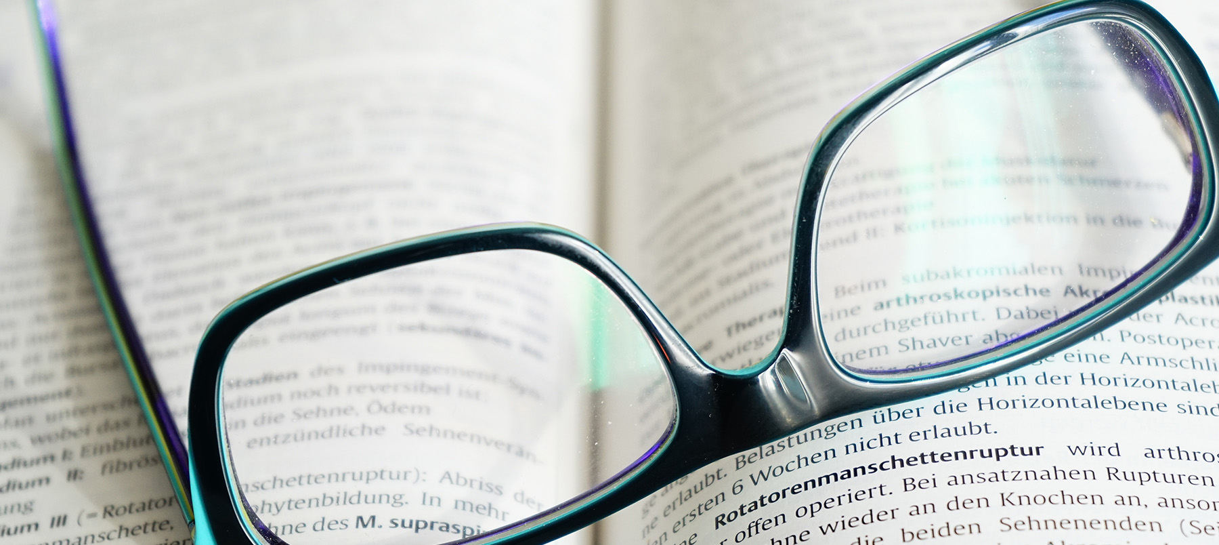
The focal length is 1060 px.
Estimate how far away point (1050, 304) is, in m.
0.121
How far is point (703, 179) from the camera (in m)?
0.146
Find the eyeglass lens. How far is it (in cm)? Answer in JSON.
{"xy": [1001, 200], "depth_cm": 12.9}
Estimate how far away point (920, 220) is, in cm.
13.0
